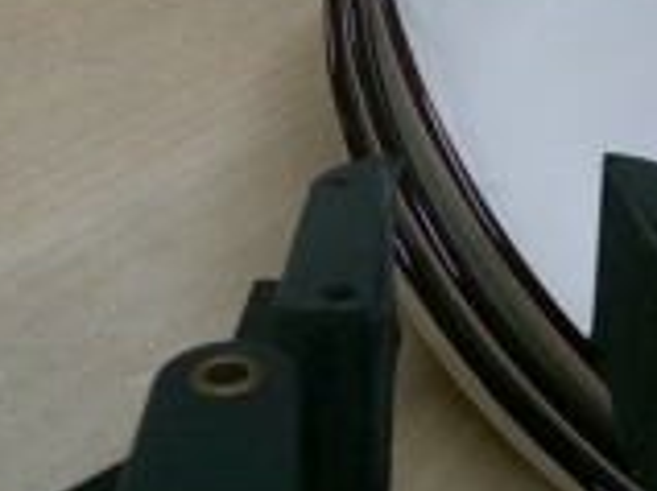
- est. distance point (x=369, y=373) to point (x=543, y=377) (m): 0.038
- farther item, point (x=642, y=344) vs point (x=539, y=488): point (x=539, y=488)
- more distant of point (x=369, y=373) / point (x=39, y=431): point (x=39, y=431)
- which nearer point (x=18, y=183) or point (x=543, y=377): point (x=543, y=377)
